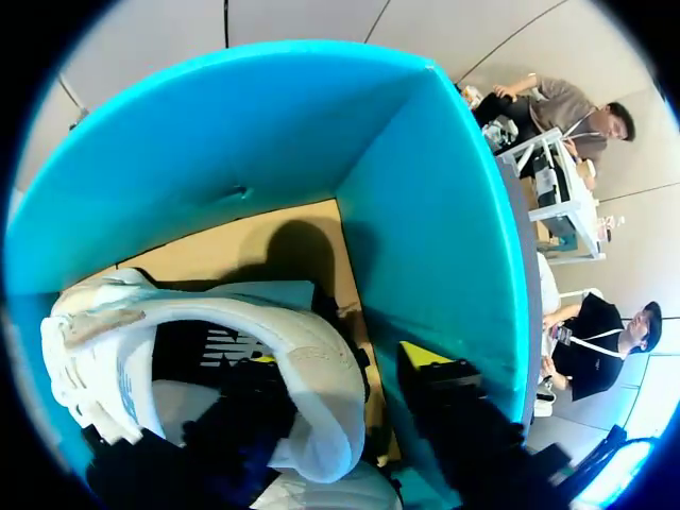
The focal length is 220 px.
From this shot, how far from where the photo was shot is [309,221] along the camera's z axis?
16.9 centimetres

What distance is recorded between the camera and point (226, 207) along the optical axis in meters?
0.122

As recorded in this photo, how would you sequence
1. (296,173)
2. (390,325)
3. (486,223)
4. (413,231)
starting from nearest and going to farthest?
(486,223) < (413,231) < (296,173) < (390,325)

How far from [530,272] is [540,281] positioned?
4.4cm

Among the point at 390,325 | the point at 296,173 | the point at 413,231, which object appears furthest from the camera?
the point at 390,325

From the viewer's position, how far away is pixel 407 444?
15.4cm

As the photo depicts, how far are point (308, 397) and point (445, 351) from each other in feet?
0.198

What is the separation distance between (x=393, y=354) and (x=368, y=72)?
15.1cm

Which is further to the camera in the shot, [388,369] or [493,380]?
[388,369]

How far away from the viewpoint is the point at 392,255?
11.2 cm

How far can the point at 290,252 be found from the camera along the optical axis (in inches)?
6.42

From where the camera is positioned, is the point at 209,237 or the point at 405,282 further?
the point at 209,237

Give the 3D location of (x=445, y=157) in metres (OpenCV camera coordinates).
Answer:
(0.029, -0.033, 0.061)

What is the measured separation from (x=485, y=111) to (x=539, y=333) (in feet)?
4.609

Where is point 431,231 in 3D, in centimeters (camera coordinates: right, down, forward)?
(2.8, -1.1, 7.8)

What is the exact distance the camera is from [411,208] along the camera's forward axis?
0.086 m

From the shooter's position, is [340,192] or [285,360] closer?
[285,360]

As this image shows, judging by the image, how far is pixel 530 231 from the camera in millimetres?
282

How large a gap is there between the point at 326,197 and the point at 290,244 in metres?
0.046

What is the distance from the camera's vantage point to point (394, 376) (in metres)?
0.148

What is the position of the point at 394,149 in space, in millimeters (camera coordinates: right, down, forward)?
(16, -46, 83)

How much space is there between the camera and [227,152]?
0.231 ft

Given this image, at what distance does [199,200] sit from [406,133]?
0.108 meters
